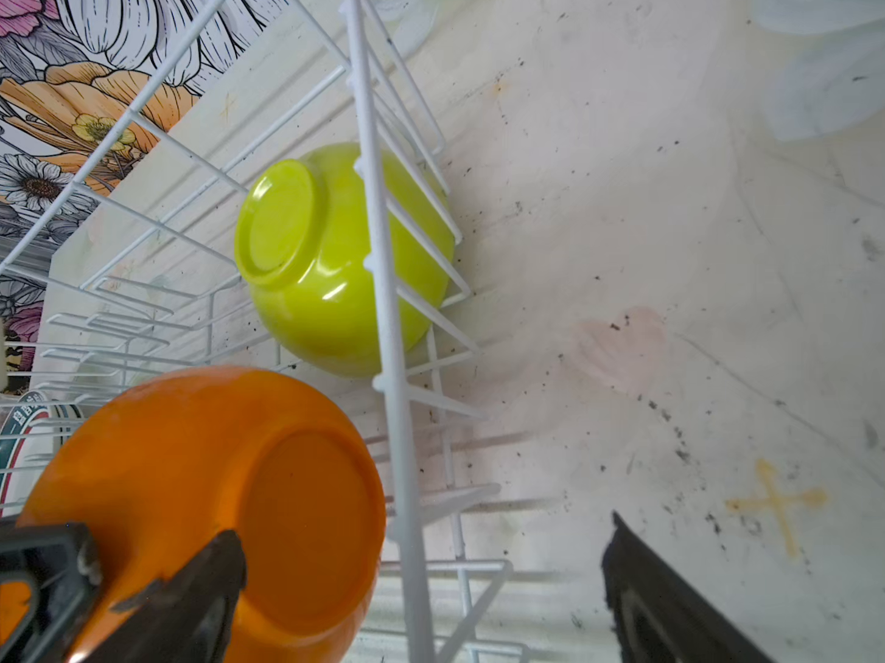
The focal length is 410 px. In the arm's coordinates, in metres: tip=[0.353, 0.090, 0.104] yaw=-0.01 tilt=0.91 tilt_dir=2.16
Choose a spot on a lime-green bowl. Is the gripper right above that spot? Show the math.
Lime-green bowl: pixel (302, 230)
Where the gripper would land: (552, 499)
Gap right in the image ~ -0.062 m
Gap up in the image ~ 0.096 m
Image right, in the arm's axes = (cos(yaw), sin(yaw)) = (cos(-0.01), sin(-0.01)) = (1.000, -0.010)
Image up, in the arm's axes = (-sin(yaw), cos(yaw)) = (0.010, 1.000)
Move = gap right * image right + gap up * image up = -0.062 * (1.000, -0.010) + 0.096 * (0.010, 1.000) = (-0.061, 0.097) m
Goal = tip + move = (0.353, 0.090) + (-0.061, 0.097) = (0.292, 0.187) m
Distance to move = sqrt((-0.061)**2 + 0.097**2) = 0.115 m
Lined up (within 0.02 m)? 0.115 >= 0.02, so no
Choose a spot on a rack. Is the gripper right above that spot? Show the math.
Rack: pixel (160, 326)
Where the gripper would land: (552, 499)
Gap right in the image ~ -0.382 m
Gap up in the image ~ 0.121 m
Image right, in the arm's axes = (cos(yaw), sin(yaw)) = (cos(-0.01), sin(-0.01)) = (1.000, -0.010)
Image up, in the arm's axes = (-sin(yaw), cos(yaw)) = (0.010, 1.000)
Move = gap right * image right + gap up * image up = -0.382 * (1.000, -0.010) + 0.121 * (0.010, 1.000) = (-0.381, 0.125) m
Goal = tip + move = (0.353, 0.090) + (-0.381, 0.125) = (-0.028, 0.215) m
Distance to move = sqrt((-0.381)**2 + 0.125**2) = 0.401 m
Lined up (within 0.02 m)? 0.401 >= 0.02, so no
